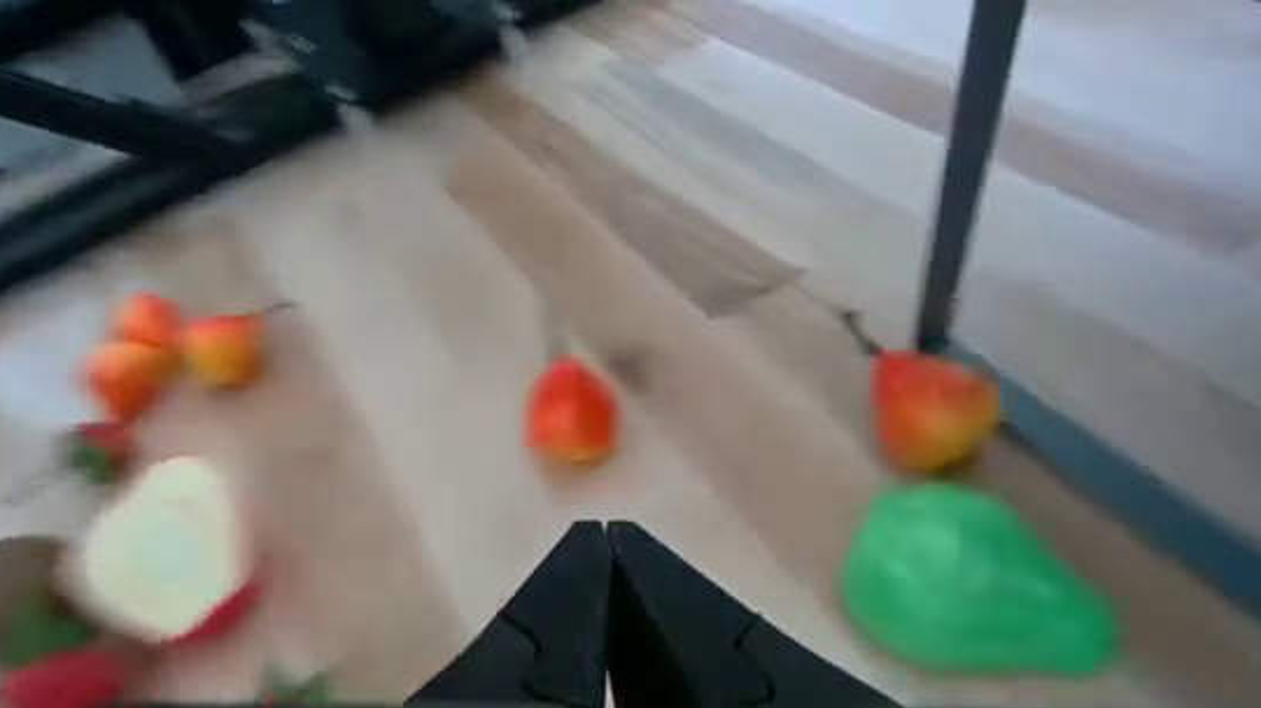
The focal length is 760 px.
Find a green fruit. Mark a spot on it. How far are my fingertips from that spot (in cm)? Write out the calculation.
Where the fingertips would meet: pixel (609, 550), depth ≈ 10.9 cm
Green fruit: pixel (966, 597), depth ≈ 17.4 cm
Forward = object depth - fingertip depth = 17.4 - 10.9 = 6.5 cm
Right of the fingertips ≈ 8.9 cm
Down from the fingertips ≈ 2.2 cm
Straight-line distance = √(forward² + right² + down²) = √(6.5² + 8.9² + 2.2²) = 11.2 cm
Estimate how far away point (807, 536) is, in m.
0.21
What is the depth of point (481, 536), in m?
0.24
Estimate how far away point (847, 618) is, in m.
0.20
